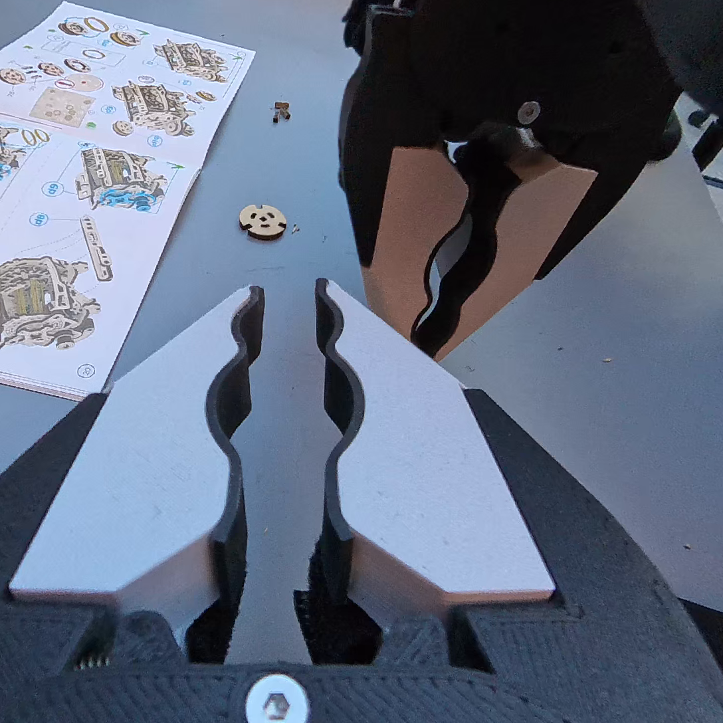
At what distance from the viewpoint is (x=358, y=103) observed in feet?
0.453

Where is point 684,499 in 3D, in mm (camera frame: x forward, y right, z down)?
(243, 130, 56)

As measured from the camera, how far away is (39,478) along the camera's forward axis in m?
0.074

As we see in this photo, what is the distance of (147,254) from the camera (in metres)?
0.236

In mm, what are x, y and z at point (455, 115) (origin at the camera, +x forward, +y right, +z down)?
(141, 23, -65)

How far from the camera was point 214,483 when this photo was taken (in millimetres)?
77

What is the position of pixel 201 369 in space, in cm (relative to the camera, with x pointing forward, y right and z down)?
(9.8, -3.1, 0.1)

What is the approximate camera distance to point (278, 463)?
0.198 meters

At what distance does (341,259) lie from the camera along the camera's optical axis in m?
0.271

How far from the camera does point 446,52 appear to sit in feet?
0.426

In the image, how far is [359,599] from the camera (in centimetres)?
7.6

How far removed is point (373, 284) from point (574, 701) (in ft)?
0.450

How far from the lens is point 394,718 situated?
2.04 inches
